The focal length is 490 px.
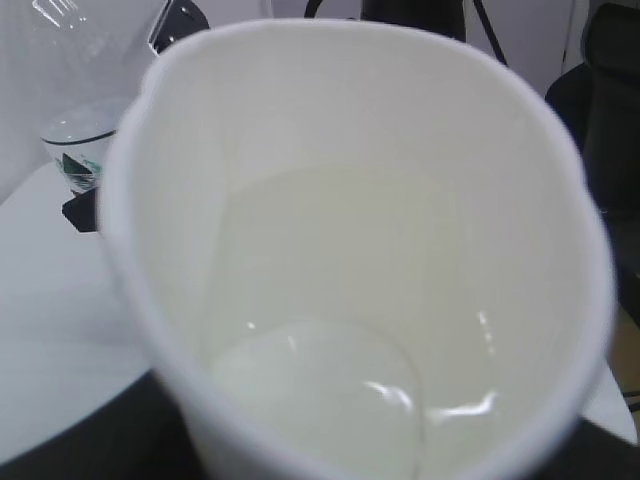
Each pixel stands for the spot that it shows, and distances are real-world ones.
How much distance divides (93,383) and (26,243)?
8.42 inches

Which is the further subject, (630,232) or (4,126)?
(4,126)

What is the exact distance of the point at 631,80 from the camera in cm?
34.7

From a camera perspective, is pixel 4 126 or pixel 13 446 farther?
pixel 4 126

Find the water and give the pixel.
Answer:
(320, 400)

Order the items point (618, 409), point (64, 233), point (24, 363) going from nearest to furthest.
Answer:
point (618, 409) → point (24, 363) → point (64, 233)

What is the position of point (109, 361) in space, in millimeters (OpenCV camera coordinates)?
(-161, 106, 380)

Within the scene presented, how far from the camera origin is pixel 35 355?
1.268ft

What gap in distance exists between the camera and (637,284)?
13.56 inches

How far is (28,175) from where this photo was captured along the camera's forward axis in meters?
0.626

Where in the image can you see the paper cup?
(350, 199)

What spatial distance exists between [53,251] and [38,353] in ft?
0.437

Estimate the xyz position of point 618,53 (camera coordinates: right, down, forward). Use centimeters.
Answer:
(20.7, -11.8, 34.5)

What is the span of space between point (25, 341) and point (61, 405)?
8.0 centimetres

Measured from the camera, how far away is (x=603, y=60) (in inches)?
14.03

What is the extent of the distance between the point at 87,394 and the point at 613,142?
0.440 metres

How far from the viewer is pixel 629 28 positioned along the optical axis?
0.332 m

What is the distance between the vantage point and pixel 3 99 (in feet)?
1.915

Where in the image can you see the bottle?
[75, 149]

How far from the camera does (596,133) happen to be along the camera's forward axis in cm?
39.7
